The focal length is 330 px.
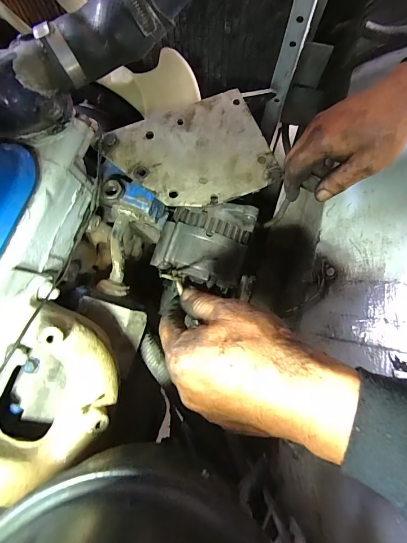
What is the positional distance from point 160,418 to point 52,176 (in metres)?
0.538

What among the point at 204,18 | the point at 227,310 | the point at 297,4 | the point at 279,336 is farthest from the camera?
the point at 204,18

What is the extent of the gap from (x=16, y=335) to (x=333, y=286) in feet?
1.096

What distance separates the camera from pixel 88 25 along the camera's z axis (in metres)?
0.240

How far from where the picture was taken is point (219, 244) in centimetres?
43.7

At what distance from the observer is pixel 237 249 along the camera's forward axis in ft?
1.465

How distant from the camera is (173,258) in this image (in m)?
0.445

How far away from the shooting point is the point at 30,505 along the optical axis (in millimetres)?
225

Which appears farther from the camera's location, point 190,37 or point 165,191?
point 190,37

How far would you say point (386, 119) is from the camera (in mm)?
273

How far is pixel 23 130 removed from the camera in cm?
27.8

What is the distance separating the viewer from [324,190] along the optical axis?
0.336 metres

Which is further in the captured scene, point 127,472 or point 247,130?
point 247,130

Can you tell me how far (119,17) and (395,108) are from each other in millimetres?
252

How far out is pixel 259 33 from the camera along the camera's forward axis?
37.9cm

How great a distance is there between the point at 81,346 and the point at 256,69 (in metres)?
0.434

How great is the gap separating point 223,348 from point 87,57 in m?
0.263

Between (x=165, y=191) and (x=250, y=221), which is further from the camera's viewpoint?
(x=250, y=221)

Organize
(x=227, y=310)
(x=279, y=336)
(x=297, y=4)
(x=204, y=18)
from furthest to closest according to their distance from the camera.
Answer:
(x=204, y=18), (x=297, y=4), (x=227, y=310), (x=279, y=336)

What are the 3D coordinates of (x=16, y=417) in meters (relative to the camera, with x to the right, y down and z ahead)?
(-0.194, 0.144, 0.379)

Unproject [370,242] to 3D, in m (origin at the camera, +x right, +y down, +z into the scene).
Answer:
(0.192, -0.038, 0.374)

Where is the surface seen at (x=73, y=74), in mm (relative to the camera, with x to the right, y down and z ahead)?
(-117, -177, 264)

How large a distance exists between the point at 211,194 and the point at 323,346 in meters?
0.209
